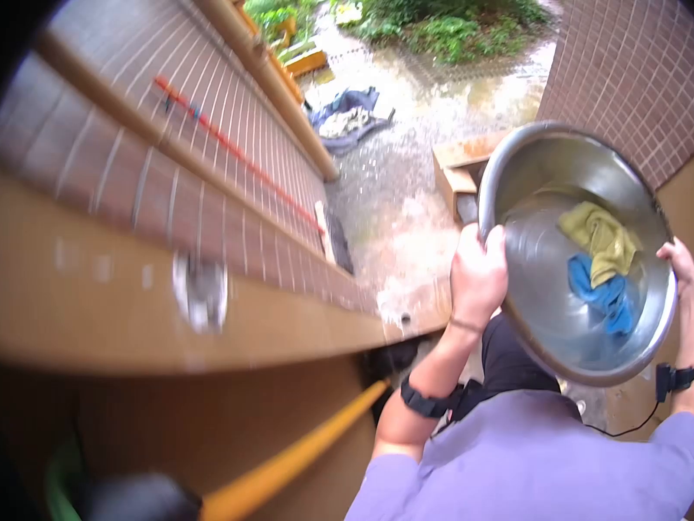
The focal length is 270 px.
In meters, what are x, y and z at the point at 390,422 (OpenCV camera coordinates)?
(0.055, 0.220, 0.313)

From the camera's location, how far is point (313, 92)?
7.798ft

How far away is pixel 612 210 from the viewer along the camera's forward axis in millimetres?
319

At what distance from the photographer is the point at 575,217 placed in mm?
365

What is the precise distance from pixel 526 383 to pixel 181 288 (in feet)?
2.125

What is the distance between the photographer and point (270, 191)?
96.8 cm

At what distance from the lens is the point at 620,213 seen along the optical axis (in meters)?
0.310

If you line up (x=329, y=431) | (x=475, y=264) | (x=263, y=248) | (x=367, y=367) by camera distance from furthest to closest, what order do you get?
(x=367, y=367) → (x=329, y=431) → (x=263, y=248) → (x=475, y=264)

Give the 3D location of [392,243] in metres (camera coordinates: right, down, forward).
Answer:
(0.272, -0.105, 1.578)

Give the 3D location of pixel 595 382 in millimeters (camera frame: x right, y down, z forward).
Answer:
(315, 153, 202)

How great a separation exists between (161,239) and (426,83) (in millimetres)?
2489

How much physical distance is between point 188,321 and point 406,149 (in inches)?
71.64

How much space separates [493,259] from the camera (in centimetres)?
26.1

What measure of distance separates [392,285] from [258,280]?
3.814 ft

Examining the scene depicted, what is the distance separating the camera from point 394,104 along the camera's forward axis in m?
1.946

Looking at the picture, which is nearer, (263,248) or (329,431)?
(263,248)

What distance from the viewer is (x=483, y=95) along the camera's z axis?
5.797 feet

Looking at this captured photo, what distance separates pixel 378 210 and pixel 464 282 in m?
1.441

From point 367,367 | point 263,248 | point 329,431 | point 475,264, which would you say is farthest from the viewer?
point 367,367

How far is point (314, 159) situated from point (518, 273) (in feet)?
4.772

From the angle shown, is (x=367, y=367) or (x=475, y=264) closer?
(x=475, y=264)

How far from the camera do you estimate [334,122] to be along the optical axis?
6.370ft
